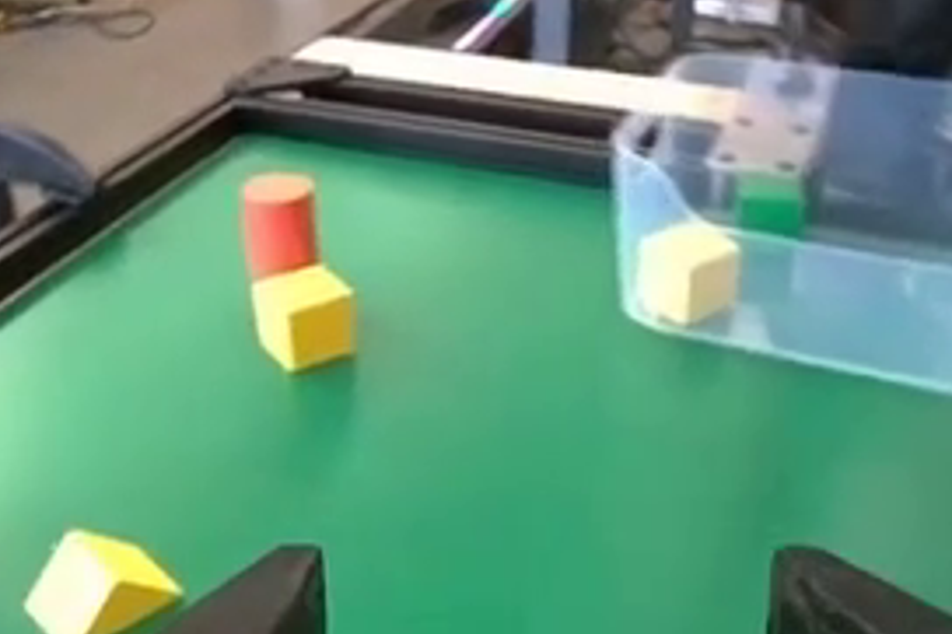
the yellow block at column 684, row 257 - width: 0.040 metres.
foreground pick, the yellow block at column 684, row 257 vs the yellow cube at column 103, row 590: The yellow cube.
